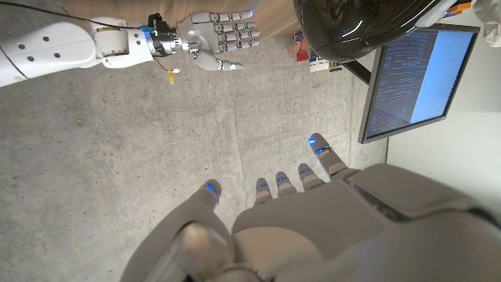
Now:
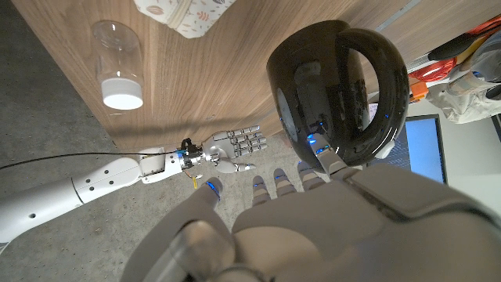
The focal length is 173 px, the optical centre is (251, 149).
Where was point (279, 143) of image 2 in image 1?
[281, 50]
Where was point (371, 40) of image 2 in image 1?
out of view
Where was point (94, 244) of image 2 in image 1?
[79, 135]
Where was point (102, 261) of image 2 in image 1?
[91, 151]
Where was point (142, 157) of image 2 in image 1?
[96, 28]
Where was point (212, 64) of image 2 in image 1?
out of view
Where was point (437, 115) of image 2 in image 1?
[478, 29]
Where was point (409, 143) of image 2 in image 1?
[429, 61]
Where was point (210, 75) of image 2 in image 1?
out of view
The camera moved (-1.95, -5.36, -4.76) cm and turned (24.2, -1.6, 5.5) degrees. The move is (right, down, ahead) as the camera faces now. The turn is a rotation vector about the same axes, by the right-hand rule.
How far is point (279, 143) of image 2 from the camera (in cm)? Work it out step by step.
Match in image 1: (281, 50)
Lens distortion: small, but non-square pixels can throw off triangulation
Depth by eye ~ 130.6 cm
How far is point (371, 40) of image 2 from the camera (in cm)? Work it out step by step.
Match in image 1: out of view, so can't triangulate
Depth by eye ~ 22.2 cm
